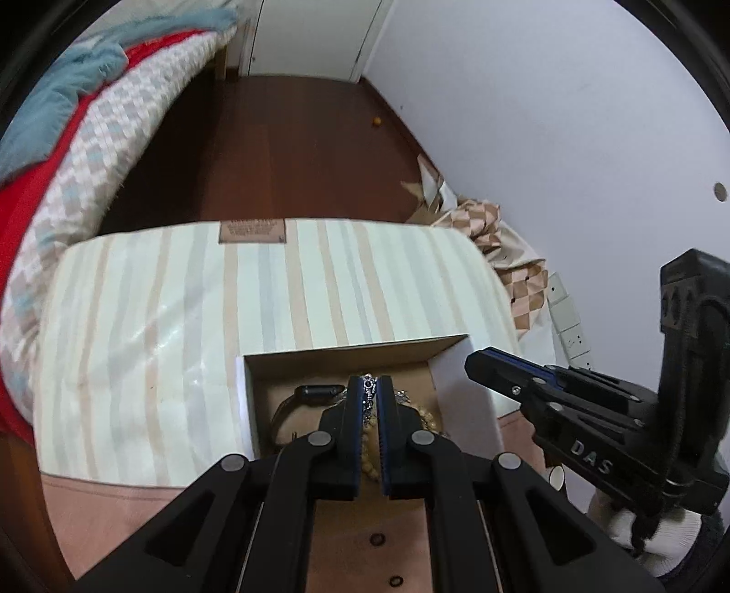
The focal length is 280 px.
**Which one is less deep in the scene, the spot at (284,398) or the spot at (521,330)? Answer in a sentence.**
That's the spot at (284,398).

**The spot at (332,306) or the spot at (357,528), farther from camera? Answer in a sentence.**
The spot at (332,306), it's more distant.

**camera to the spot at (529,445) distance pls
Tell me briefly.**
Close to 270 mm.

**If I'm looking through this camera, how far away is the spot at (268,268)? Answer in a sentence.**
It's 262 mm away.

